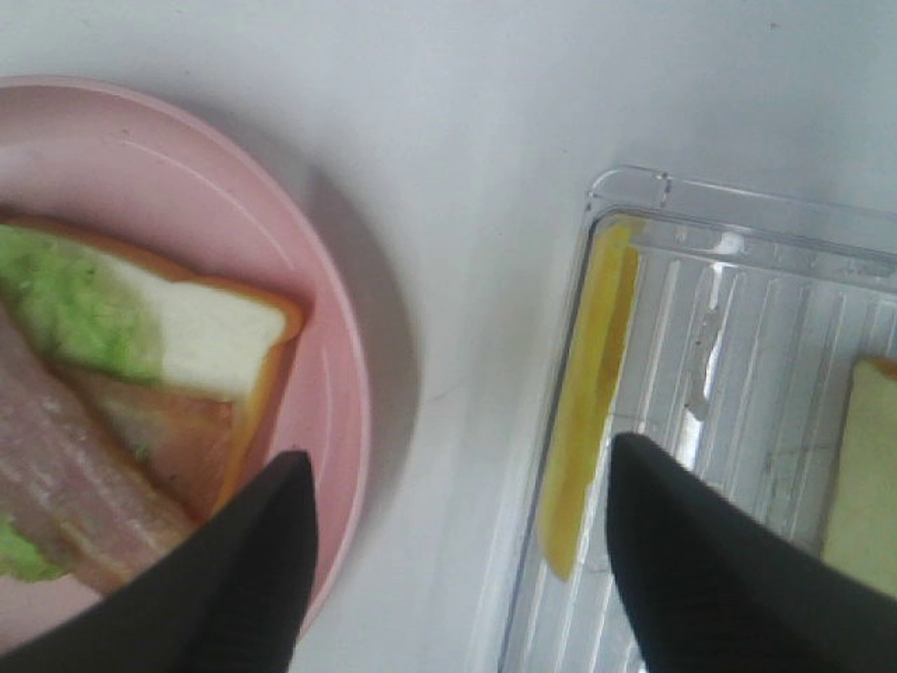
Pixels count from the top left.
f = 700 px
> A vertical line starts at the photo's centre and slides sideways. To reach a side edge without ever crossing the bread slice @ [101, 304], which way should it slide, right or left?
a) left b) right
b
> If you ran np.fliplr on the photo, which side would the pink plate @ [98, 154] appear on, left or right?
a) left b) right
b
